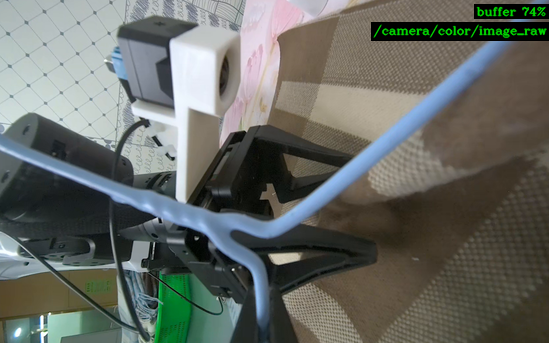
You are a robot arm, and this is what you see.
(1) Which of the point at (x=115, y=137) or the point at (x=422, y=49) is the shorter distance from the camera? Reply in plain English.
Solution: In the depth comparison of the point at (x=115, y=137) and the point at (x=422, y=49), the closer one is the point at (x=422, y=49).
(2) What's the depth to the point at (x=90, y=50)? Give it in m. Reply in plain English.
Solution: The distance between the lens and the point at (x=90, y=50) is 0.480 m.
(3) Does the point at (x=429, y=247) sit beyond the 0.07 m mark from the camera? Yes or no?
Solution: Yes.
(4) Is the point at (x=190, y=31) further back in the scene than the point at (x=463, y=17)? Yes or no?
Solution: No.
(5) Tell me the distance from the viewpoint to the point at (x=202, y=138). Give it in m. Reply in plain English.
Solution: The point at (x=202, y=138) sits 0.123 m from the camera.
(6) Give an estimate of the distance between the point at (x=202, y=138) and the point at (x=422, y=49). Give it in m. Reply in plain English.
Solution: Taking depth into account, the point at (x=202, y=138) and the point at (x=422, y=49) are 0.137 m apart.
